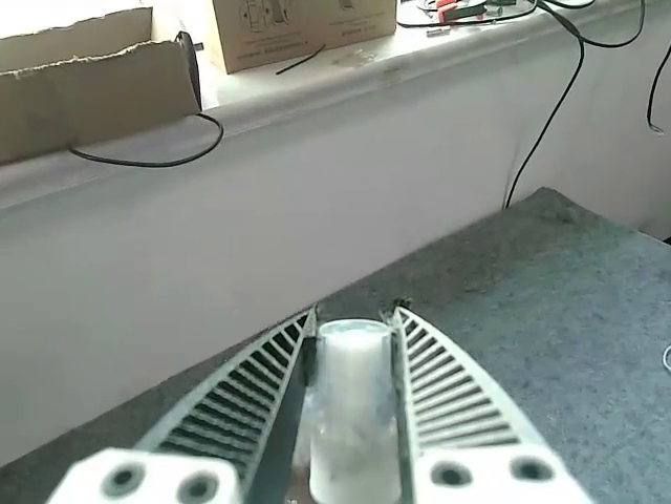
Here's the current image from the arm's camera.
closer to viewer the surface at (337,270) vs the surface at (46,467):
the surface at (46,467)
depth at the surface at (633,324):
49 cm
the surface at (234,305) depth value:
49 cm
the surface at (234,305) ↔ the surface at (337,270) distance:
13 cm
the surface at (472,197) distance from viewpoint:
63 cm
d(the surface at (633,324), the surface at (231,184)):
43 cm
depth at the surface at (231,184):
43 cm
